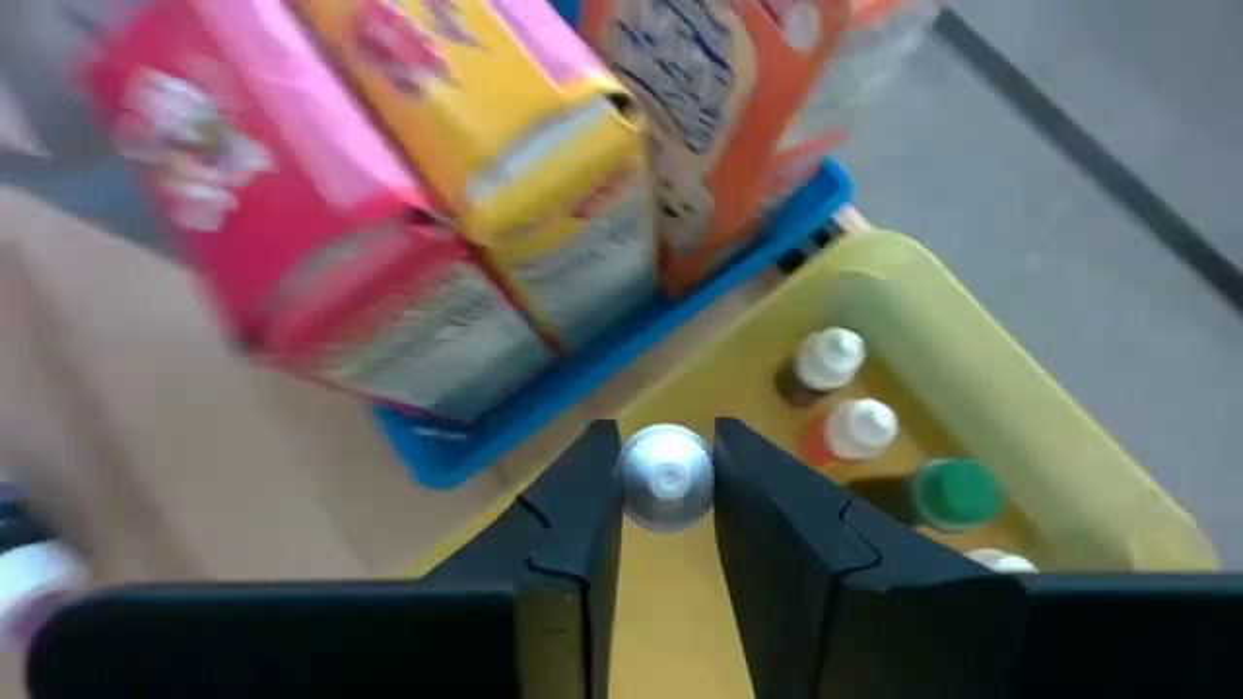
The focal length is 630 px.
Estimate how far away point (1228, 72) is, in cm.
135.9
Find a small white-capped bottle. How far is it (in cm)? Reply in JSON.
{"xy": [667, 457], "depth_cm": 9.7}
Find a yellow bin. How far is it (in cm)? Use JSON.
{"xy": [1090, 521], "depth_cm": 17.0}
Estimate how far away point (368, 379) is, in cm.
13.2
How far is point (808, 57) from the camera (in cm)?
12.6
